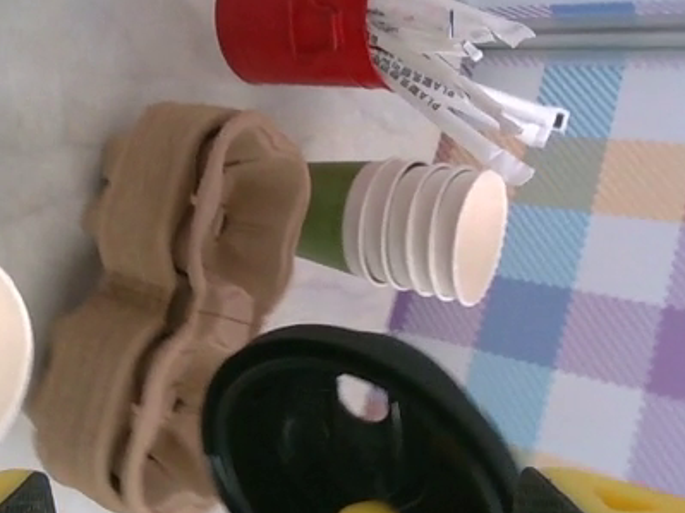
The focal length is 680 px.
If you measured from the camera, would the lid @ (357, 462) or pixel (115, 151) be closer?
The lid @ (357, 462)
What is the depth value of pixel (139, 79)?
39.5cm
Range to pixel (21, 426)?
36.0cm
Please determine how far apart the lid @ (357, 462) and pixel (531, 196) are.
66.1cm
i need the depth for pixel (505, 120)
36.3cm
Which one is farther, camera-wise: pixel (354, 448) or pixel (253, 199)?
Pixel (253, 199)
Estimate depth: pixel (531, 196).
79.9cm
